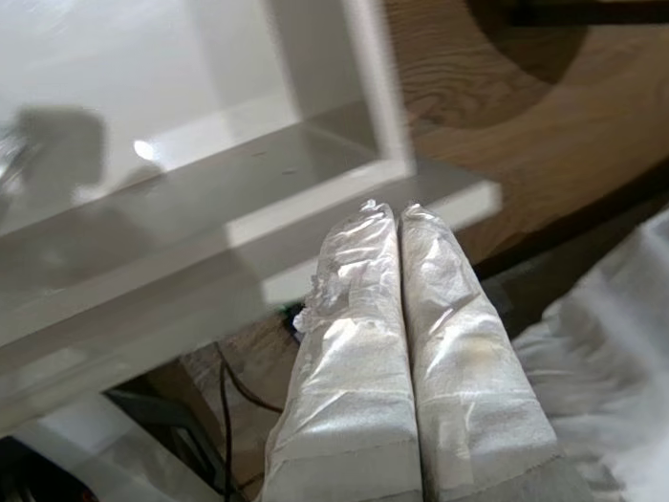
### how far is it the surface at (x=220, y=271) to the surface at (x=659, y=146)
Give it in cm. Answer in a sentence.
The distance of the surface at (x=220, y=271) from the surface at (x=659, y=146) is about 112.7 cm.

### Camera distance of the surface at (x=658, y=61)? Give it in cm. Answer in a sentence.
In camera coordinates, the surface at (x=658, y=61) has a depth of 114.1 cm.

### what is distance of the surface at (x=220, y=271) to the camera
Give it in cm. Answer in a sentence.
The surface at (x=220, y=271) is at a depth of 34.4 cm.

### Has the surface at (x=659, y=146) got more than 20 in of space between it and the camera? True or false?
True.

